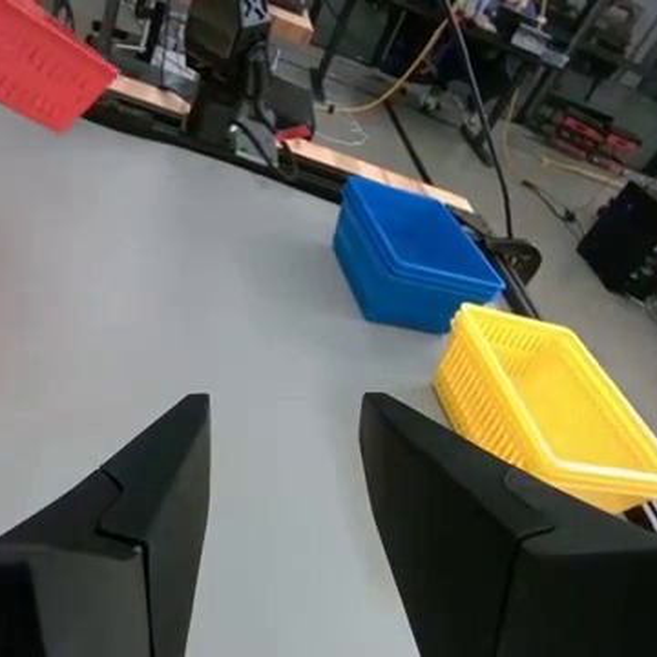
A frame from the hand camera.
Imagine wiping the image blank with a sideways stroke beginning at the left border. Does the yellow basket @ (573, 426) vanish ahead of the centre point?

no

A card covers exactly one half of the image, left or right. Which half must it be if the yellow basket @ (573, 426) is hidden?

right

